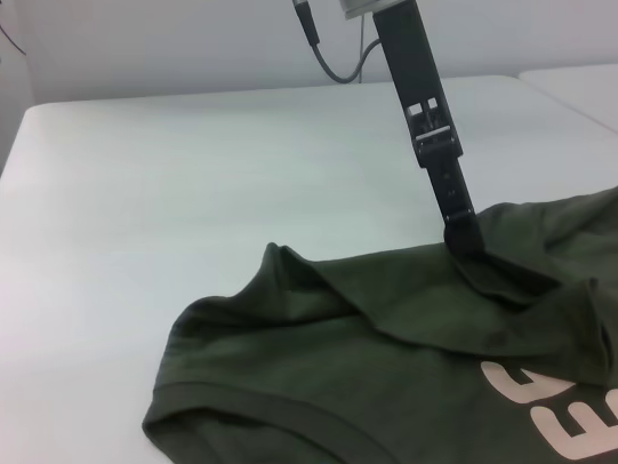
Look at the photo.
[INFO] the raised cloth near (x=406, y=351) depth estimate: 15.5 in
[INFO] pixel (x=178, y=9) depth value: 30.8 in
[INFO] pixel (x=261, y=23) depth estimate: 31.9 in
